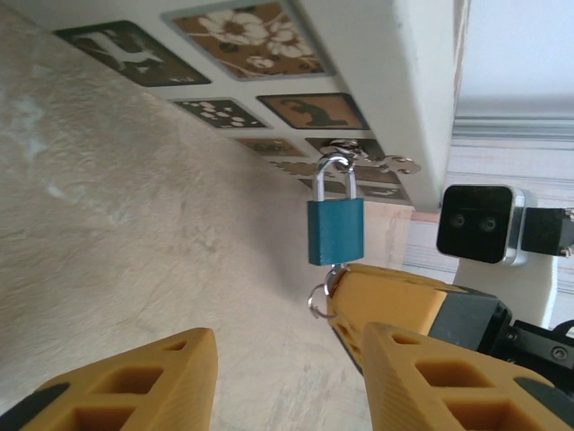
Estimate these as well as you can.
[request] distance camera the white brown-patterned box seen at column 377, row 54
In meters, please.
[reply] 0.064
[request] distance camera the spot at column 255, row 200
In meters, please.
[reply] 0.180
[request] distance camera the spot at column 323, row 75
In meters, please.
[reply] 0.080
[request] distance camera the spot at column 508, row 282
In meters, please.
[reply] 0.183
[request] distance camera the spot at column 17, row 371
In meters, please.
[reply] 0.088
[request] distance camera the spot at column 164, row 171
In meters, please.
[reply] 0.123
